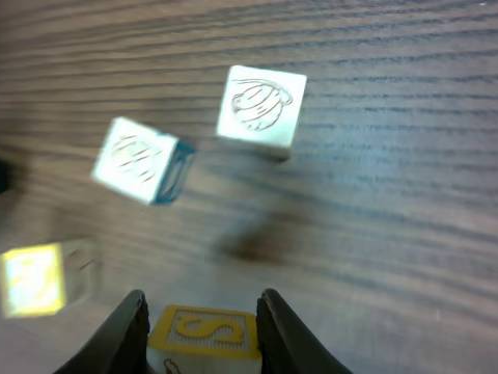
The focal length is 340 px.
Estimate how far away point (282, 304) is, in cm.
8.2
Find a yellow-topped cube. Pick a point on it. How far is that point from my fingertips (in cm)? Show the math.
Where the fingertips would meet: pixel (200, 309), depth ≈ 9.5 cm
Yellow-topped cube: pixel (202, 338), depth ≈ 8.4 cm
Forward = object depth - fingertip depth = 8.4 - 9.5 = -1.1 cm
Right of the fingertips ≈ 0.1 cm
Down from the fingertips ≈ 0.3 cm
Total distance = sqrt(forward^2 + right^2 + down^2) = sqrt((-1.1)^2 + 0.1^2 + 0.3^2) = 1.1 cm
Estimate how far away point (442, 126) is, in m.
0.142
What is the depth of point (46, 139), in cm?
19.0
